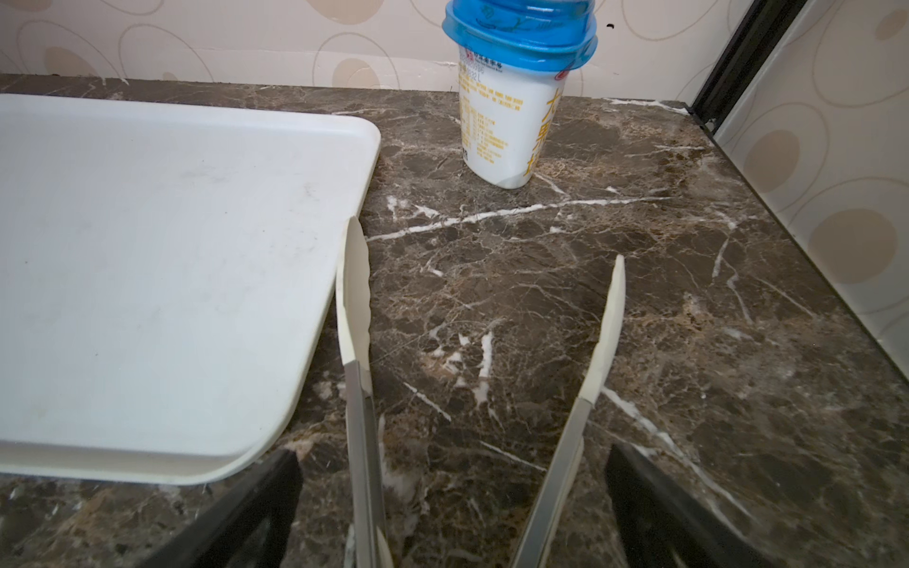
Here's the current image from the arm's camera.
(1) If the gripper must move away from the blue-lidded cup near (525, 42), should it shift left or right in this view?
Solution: left
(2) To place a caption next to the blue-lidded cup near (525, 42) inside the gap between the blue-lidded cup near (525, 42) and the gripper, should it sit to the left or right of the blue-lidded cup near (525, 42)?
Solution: left
